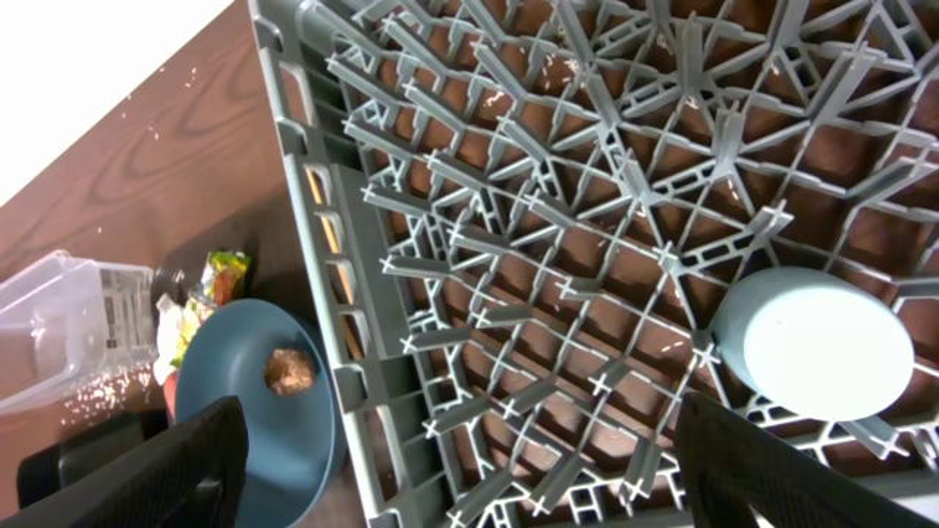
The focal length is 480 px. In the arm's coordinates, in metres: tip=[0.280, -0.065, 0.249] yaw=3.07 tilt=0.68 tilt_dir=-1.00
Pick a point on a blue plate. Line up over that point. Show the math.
Blue plate: at (295, 433)
Going straight down, the gripper lands at: (627, 348)
Error right in the picture ≈ -0.301 m
Error up in the picture ≈ -0.094 m
Picture right, in the arm's axes = (cos(yaw), sin(yaw)) = (cos(3.07), sin(3.07)) = (-0.997, 0.072)
Picture up, in the arm's axes = (-sin(yaw), cos(yaw)) = (-0.072, -0.997)
Move = error right × picture right + error up × picture up = -0.301 × (-0.997, 0.072) + (-0.094) × (-0.072, -0.997) = (0.307, 0.072) m
Goal = tip + move = (0.280, -0.065) + (0.307, 0.072) = (0.587, 0.007) m
Distance to move = √(0.307² + 0.072²) = 0.315 m
Lined up before the move (within 0.02 m)? 0.315 ≥ 0.02, so no
